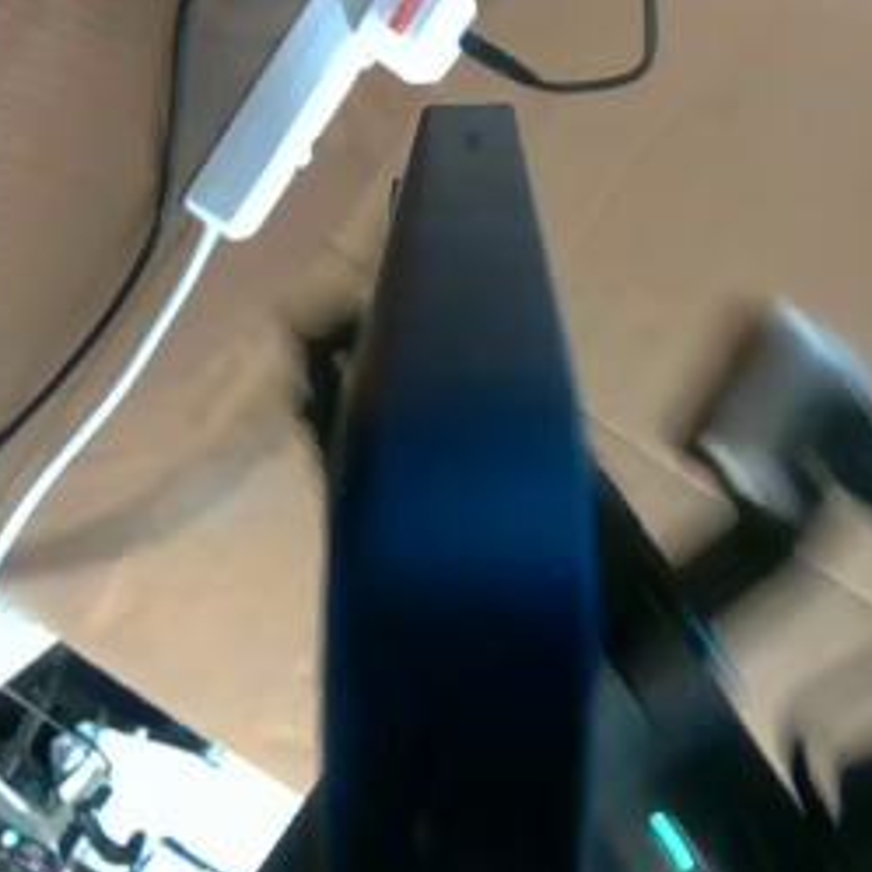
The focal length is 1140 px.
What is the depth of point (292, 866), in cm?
7.0
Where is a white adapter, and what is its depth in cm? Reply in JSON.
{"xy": [383, 15], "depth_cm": 47.6}
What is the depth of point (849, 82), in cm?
90.4
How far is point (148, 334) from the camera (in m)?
0.54
